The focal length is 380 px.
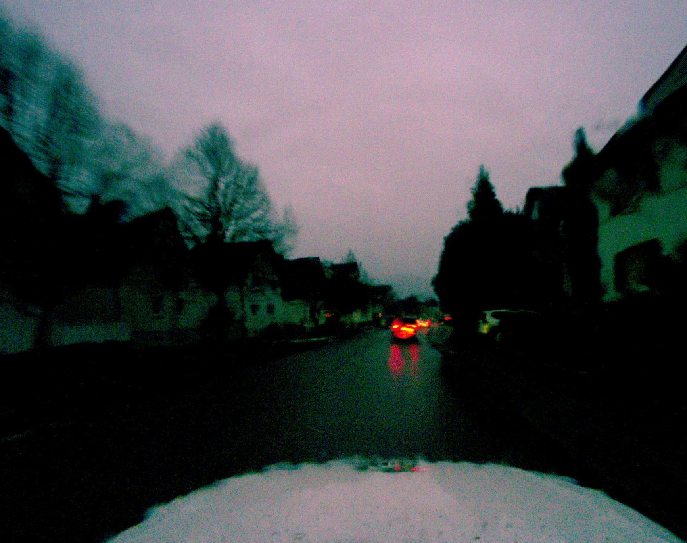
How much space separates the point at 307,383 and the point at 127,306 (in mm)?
18745

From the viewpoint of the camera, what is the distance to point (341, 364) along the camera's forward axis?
12586 millimetres

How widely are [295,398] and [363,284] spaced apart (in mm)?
46016

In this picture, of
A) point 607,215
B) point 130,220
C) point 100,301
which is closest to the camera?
point 130,220

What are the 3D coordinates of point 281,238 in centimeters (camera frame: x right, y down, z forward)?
(-332, -167, 2175)

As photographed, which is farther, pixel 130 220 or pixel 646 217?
pixel 646 217

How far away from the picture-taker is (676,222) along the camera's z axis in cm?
1062

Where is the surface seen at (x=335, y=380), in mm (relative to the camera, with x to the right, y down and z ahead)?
(-183, 2605, 9124)

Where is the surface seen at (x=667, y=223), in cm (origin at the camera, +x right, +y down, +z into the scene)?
(981, -144, 1095)

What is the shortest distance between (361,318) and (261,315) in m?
39.7

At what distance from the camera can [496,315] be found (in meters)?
18.0

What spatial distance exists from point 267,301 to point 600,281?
108 ft

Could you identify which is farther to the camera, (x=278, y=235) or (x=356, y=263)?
(x=356, y=263)

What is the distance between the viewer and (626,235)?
13.0 metres

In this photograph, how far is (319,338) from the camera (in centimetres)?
3259

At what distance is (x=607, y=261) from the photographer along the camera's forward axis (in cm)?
1422

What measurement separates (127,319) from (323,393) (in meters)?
19.8

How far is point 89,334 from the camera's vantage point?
1843 centimetres

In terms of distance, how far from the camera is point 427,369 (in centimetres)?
1063

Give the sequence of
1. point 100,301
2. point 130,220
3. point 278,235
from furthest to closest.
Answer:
point 100,301 > point 278,235 > point 130,220

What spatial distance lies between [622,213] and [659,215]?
200 centimetres

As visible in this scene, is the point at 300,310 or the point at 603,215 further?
the point at 300,310

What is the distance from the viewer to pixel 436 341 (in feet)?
71.2
